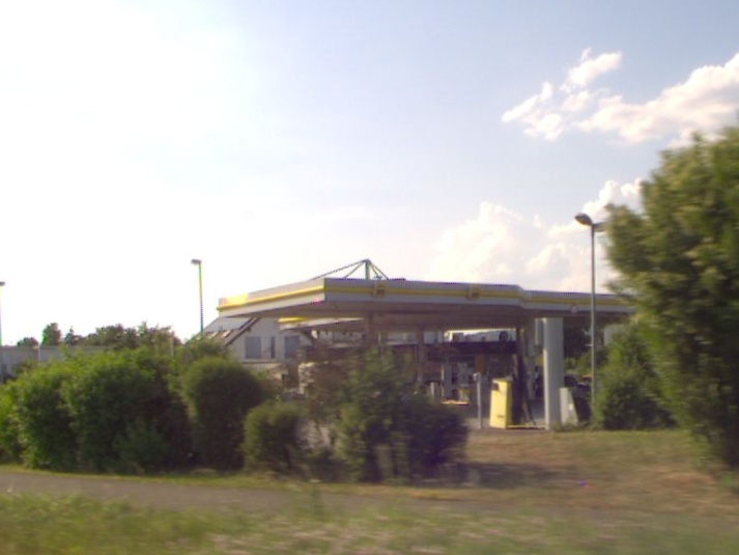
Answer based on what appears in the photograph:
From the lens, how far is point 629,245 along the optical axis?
11.1 m

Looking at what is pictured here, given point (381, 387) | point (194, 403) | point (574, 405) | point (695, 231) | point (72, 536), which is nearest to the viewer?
point (72, 536)

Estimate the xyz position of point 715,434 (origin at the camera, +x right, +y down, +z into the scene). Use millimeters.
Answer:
(3767, 1627, 10726)

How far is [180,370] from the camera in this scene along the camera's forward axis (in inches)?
677

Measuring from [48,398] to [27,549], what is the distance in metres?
9.08

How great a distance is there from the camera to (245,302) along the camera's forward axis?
170 feet

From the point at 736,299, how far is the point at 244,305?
4299 cm

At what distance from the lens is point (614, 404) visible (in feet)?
72.8

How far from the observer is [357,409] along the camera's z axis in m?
13.3

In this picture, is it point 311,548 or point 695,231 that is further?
point 695,231

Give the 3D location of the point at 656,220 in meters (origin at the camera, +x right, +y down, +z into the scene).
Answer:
(3.01, -0.57, 10.57)

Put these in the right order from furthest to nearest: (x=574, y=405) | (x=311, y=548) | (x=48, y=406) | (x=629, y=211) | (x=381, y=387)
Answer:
(x=574, y=405), (x=48, y=406), (x=381, y=387), (x=629, y=211), (x=311, y=548)

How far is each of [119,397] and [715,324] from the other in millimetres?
9784

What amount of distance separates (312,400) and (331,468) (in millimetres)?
1180

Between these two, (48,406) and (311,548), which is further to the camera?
(48,406)

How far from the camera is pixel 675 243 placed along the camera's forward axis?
34.7 ft

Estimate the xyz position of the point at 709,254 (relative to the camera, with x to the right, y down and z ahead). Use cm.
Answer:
(337, -22, 993)

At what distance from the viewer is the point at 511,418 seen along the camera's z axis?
2693cm

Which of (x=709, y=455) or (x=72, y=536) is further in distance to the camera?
(x=709, y=455)

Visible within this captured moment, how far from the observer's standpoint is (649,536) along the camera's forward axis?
581cm

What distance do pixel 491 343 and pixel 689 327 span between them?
220 ft

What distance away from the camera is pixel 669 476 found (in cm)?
1221

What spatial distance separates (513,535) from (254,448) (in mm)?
8664
